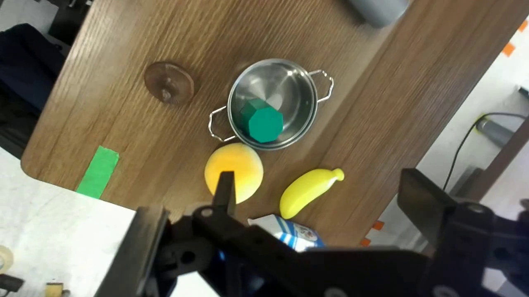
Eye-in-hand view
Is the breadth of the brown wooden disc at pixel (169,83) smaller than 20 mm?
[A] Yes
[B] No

[B]

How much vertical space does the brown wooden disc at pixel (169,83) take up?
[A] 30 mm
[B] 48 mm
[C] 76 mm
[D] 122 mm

[A]

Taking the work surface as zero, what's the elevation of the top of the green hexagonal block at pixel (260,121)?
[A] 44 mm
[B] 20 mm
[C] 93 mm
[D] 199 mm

[A]

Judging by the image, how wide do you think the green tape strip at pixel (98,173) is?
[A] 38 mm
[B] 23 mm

[B]

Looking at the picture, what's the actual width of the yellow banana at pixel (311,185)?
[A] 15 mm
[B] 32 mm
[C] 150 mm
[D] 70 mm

[B]

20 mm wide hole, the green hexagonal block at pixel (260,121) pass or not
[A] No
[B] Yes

[A]

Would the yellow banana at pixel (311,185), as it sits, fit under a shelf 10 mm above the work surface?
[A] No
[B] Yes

[A]

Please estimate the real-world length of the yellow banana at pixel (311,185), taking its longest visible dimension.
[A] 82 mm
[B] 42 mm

[A]

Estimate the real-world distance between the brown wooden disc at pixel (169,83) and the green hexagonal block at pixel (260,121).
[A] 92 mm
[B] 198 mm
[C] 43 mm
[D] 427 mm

[A]

